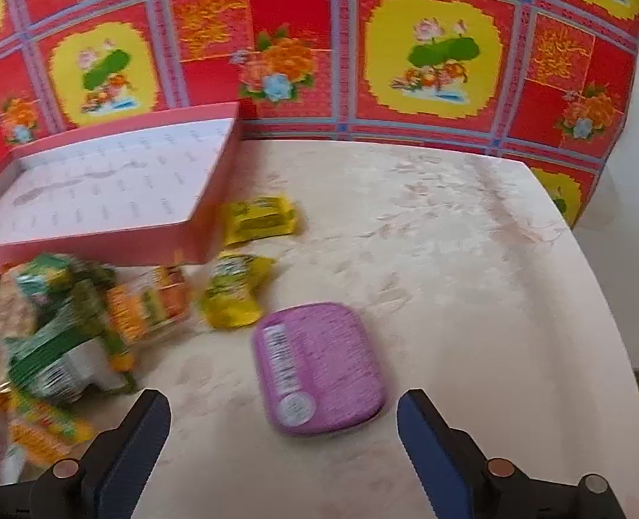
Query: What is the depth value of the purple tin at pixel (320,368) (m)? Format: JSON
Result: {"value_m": 0.14}
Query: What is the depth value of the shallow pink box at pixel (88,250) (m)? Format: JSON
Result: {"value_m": 0.18}
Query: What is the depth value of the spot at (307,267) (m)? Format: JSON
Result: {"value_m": 0.20}
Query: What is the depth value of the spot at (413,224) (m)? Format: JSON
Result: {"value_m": 0.22}
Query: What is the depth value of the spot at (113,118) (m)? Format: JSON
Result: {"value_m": 0.30}
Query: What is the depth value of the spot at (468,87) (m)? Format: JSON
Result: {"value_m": 0.27}
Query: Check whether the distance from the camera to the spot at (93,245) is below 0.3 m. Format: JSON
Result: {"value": true}
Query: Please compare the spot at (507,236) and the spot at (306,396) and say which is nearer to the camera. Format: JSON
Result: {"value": "spot at (306,396)"}
